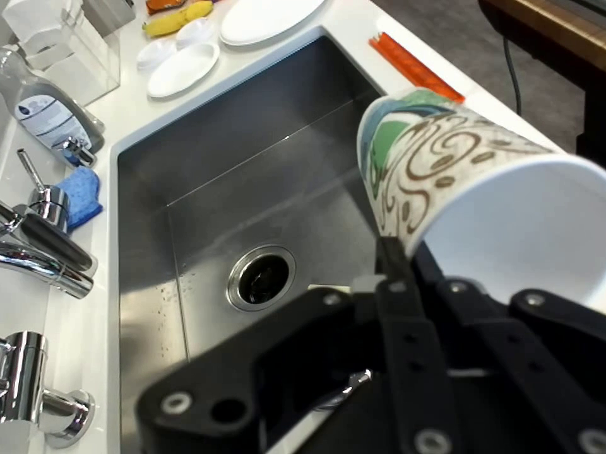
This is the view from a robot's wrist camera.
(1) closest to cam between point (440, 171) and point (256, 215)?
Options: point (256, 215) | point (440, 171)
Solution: point (440, 171)
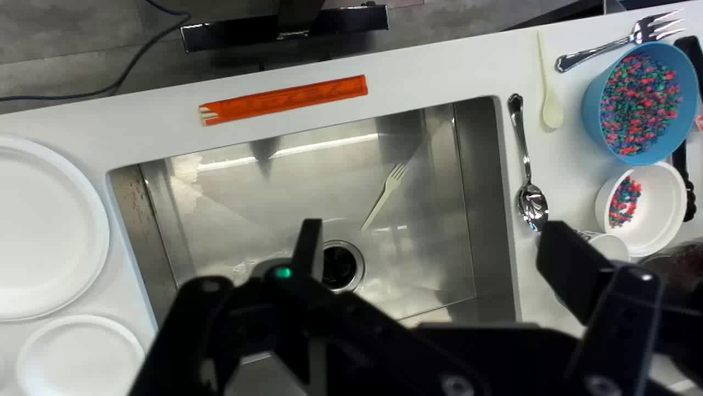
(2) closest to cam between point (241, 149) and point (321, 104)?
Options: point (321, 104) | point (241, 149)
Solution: point (321, 104)
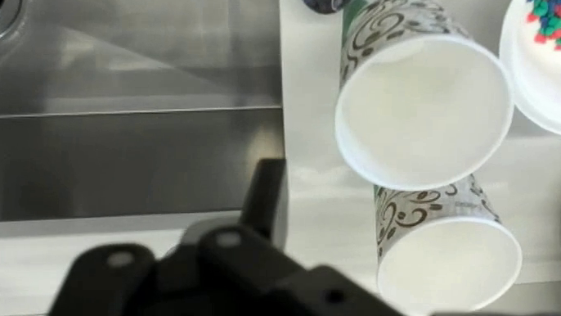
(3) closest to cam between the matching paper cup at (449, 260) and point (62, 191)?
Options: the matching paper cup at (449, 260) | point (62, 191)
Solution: the matching paper cup at (449, 260)
